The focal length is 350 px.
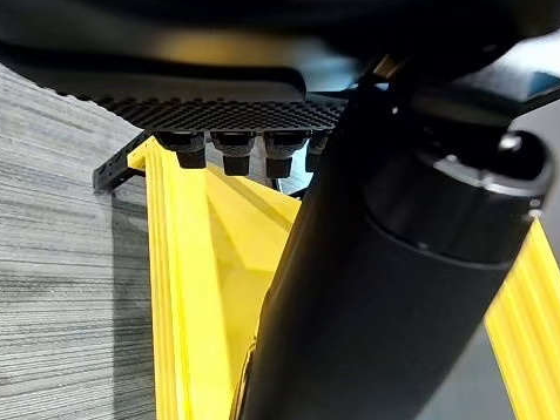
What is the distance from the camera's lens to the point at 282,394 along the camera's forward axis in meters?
0.111

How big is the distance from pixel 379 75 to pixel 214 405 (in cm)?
49.9

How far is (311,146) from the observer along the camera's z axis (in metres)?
0.136

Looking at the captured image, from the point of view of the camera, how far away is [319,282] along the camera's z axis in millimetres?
92

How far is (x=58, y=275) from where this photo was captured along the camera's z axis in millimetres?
557

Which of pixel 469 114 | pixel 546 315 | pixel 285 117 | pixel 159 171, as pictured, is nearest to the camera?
pixel 469 114

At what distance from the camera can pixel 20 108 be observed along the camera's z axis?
58.9 centimetres

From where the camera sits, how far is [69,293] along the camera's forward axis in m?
0.563

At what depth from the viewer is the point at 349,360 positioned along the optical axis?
96 mm

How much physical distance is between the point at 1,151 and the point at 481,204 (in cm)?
68.2

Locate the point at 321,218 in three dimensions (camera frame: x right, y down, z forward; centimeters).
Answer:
(1.0, 0.2, 9.1)

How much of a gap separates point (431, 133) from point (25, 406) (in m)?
0.622

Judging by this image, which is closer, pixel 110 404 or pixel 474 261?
pixel 474 261

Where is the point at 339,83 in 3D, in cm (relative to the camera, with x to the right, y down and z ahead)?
(1.1, -2.3, 6.4)

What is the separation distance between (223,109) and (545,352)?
300 mm

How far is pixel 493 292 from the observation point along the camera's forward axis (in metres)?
0.089

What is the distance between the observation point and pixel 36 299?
523 mm

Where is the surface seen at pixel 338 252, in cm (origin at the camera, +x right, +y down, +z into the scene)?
(1.4, 1.0, 8.7)

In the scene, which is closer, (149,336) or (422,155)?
(422,155)

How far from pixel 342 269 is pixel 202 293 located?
46.0 centimetres

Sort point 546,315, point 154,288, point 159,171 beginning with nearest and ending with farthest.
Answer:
point 546,315
point 154,288
point 159,171

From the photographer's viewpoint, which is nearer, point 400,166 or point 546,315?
point 400,166
